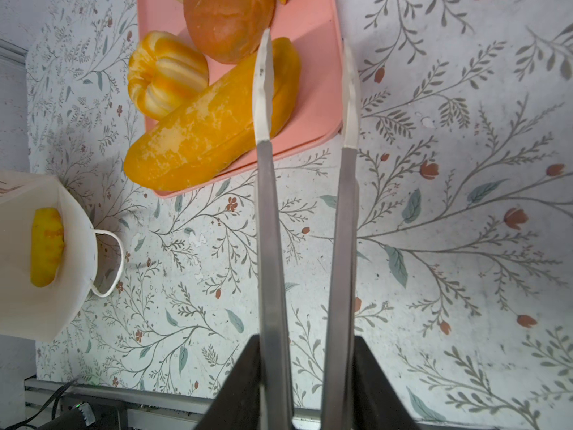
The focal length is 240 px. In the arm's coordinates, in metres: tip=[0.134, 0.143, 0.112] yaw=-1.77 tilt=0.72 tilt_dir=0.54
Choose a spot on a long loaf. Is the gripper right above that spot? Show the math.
Long loaf: at (208, 127)
Where the gripper would land: (306, 349)
Offset right in the image ≈ -0.121 m
Offset up in the image ≈ 0.119 m
Image right, in the arm's axes = (cos(yaw), sin(yaw)) = (cos(-1.77), sin(-1.77)) = (-0.198, -0.980)
Image up, in the arm's axes = (-sin(yaw), cos(yaw)) = (0.980, -0.198)
Move = offset right × image right + offset up × image up = -0.121 × (-0.198, -0.980) + 0.119 × (0.980, -0.198) = (0.141, 0.095) m
New position = tip + move = (0.134, 0.143) + (0.141, 0.095) = (0.275, 0.238) m
Distance to move = √(0.141² + 0.095²) = 0.170 m
Lined up (within 0.02 m)? 0.170 ≥ 0.02, so no
